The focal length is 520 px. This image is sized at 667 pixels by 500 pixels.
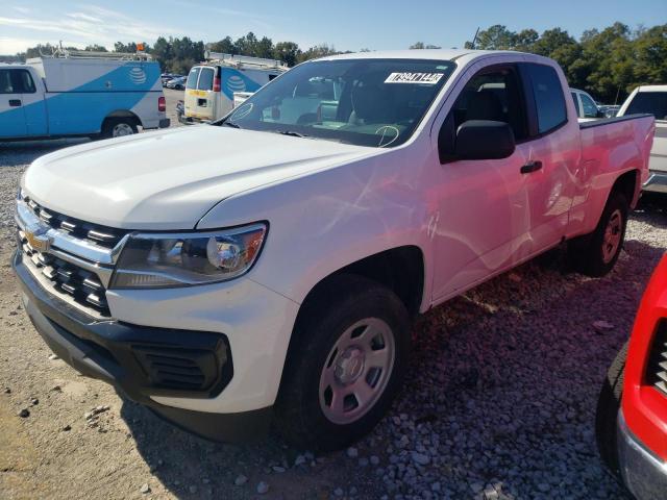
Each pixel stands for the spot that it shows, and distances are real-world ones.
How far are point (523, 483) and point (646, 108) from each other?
7431mm

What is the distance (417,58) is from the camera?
3.27 meters

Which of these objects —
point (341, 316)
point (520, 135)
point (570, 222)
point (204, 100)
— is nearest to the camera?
point (341, 316)

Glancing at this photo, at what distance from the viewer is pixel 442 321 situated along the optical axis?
13.0ft

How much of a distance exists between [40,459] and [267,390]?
4.19 feet

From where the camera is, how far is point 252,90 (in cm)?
1638

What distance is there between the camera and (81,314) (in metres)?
2.08

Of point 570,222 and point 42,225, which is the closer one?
point 42,225

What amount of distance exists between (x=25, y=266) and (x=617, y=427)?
266 cm

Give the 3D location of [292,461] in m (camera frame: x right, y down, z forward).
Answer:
(-0.20, 1.01, 2.48)

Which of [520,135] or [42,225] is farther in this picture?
[520,135]

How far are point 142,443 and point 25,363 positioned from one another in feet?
3.89

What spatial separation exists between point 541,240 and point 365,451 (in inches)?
84.4

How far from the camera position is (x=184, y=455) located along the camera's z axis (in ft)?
8.27

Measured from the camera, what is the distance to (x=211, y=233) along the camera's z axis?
1.90 metres

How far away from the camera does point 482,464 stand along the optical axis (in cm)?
249

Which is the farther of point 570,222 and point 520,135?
point 570,222

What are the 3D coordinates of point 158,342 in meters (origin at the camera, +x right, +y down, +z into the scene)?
(-0.64, 0.34, 1.89)

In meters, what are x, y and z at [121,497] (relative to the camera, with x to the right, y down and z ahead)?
(-0.92, 1.08, 2.26)

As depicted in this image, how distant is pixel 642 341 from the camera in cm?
172

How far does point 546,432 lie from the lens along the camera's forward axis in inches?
108

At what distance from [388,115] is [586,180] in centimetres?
209

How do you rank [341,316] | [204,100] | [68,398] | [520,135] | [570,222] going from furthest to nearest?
1. [204,100]
2. [570,222]
3. [520,135]
4. [68,398]
5. [341,316]
